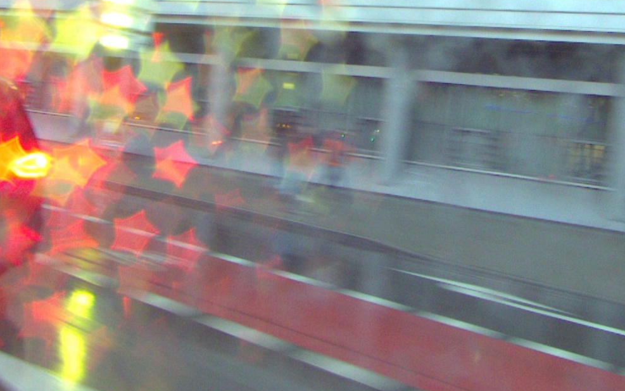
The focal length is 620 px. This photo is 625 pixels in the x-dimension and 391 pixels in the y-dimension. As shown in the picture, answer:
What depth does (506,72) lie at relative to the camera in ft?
52.3

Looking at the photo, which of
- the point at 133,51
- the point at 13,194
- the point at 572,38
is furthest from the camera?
the point at 133,51

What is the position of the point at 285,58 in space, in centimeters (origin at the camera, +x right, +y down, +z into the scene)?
(-77, -403, 1910)

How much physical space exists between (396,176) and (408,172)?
1.36 feet

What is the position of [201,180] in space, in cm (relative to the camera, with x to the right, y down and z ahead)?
(-290, -41, 1704)

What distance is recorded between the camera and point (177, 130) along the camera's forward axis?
21195mm

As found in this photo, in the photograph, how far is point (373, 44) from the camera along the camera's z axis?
17.7 meters

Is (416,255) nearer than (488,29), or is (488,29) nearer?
(416,255)

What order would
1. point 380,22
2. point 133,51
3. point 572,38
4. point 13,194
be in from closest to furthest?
1. point 13,194
2. point 572,38
3. point 380,22
4. point 133,51

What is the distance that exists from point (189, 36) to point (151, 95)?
186cm

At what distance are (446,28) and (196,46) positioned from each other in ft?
22.8

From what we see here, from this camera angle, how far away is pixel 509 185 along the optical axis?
15541 mm

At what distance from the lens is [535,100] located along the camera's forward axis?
51.6ft

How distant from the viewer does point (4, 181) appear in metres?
4.38

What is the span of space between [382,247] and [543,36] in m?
7.38

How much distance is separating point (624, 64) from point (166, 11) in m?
12.1

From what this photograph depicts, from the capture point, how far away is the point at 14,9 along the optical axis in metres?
16.0

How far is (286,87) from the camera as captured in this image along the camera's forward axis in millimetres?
19465

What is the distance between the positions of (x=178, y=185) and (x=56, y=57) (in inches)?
187

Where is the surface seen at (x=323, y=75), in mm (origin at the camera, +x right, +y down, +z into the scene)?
(350, -3439, 18592)

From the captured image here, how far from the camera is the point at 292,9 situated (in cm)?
1759

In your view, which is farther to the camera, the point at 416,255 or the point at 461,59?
the point at 461,59

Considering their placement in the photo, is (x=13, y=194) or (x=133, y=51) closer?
(x=13, y=194)
